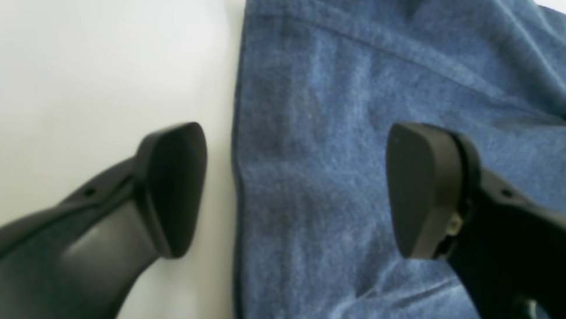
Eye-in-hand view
Pixel (143, 152) to pixel (498, 285), how far in cm?

~8.9 centimeters

In this picture, how far from the camera is pixel (340, 210) in cm?

Its depth is about 14.0 centimeters.

Which has the larger depth value, pixel (357, 16) or pixel (426, 215)?

That would be pixel (357, 16).

the depth at pixel (376, 139) in cm?

Approximately 15.2 centimeters.

